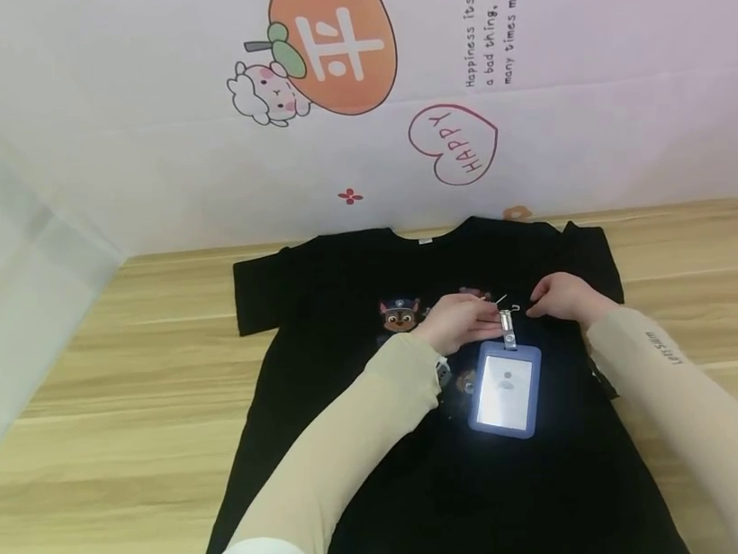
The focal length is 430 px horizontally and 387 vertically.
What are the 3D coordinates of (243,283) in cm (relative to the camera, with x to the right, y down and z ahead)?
(-18.0, 1.0, 66.0)

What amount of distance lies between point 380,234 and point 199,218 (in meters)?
0.272

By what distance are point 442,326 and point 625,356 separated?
17.1 centimetres

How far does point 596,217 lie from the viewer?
0.613 m

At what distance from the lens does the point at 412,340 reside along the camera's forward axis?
417 millimetres

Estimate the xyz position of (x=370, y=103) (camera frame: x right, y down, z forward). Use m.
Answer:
(0.003, -0.223, 0.495)

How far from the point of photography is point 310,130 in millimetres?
541

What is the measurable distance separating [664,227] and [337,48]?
1.707 ft

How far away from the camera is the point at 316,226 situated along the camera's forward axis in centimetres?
68.2

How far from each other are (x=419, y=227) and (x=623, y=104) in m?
0.330

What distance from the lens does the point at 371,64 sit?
457mm

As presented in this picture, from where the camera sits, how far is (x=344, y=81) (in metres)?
0.476

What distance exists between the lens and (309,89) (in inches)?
19.32

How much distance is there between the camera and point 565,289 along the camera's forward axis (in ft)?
1.419

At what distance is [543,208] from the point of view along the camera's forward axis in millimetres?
626

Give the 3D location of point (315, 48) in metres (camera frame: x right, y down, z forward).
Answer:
(-0.053, -0.261, 0.449)
